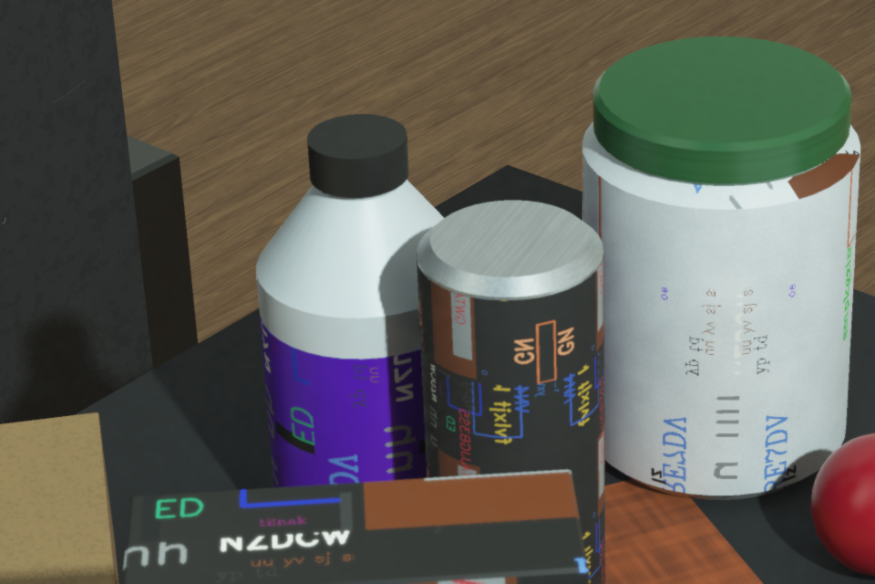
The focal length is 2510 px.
The picture puts the jar near <724, 262> at a depth of 77.6cm.
The picture puts the spot at pixel <547, 317> at a depth of 69.5cm.
The picture puts the spot at pixel <180, 137> at a depth of 313.4cm.
The picture puts the spot at pixel <242, 161> at a depth of 306.9cm.
The picture puts the spot at pixel <393, 27> at a depth of 339.6cm.
The picture puts the spot at pixel <649, 227> at a depth of 77.8cm.
